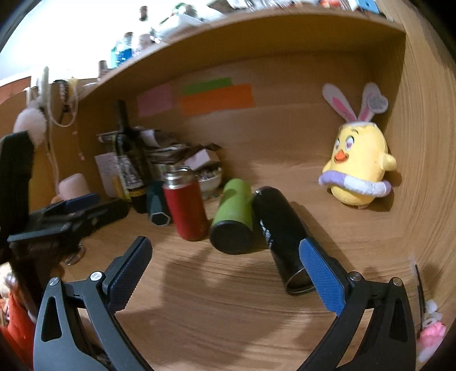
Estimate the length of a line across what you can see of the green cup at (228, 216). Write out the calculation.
Actual size: about 6.2 cm
Edges: (214, 217), (253, 216)
Size in pixels = sqrt((253 - 214)^2 + (217 - 216)^2) = 39 px
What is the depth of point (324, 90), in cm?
32.3
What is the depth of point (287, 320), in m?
0.148
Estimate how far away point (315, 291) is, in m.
0.172
